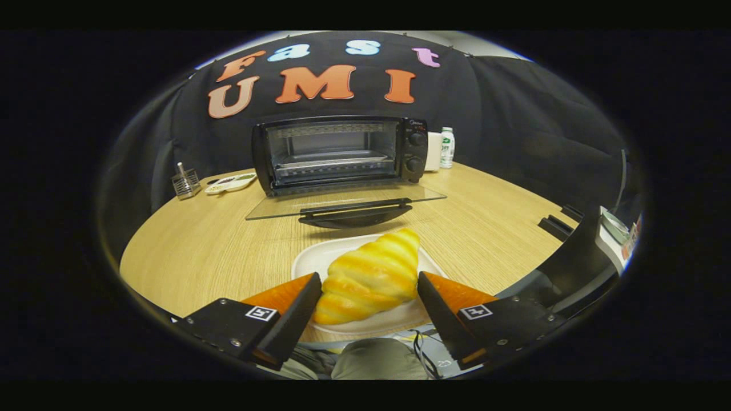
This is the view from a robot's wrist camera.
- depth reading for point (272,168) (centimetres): 34
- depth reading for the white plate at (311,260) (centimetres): 21
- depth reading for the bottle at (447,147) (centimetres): 60
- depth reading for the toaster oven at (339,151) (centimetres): 53
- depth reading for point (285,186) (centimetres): 36
